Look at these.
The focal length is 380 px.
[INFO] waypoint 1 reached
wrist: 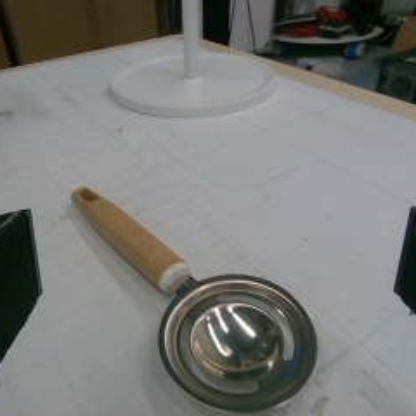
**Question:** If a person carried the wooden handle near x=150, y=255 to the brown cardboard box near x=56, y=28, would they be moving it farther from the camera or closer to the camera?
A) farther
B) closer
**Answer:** A)

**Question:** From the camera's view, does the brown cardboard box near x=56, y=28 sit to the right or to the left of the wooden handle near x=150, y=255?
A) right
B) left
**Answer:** B)

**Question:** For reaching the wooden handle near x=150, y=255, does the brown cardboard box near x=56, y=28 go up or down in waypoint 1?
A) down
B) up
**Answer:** A)

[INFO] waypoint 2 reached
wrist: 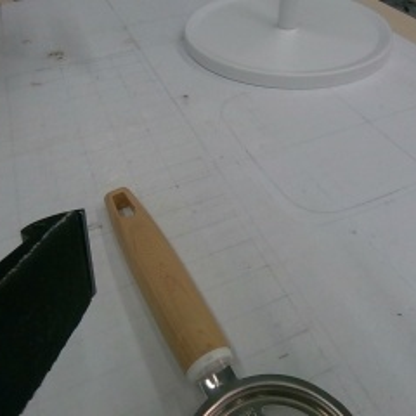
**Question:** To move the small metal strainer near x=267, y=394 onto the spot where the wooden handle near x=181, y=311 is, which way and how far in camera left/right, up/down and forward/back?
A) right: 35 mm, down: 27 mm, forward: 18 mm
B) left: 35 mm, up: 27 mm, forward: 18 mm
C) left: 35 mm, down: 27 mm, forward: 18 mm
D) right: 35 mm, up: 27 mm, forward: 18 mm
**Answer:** B)

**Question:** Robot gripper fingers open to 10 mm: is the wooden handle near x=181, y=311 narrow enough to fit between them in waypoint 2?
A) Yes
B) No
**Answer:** B)

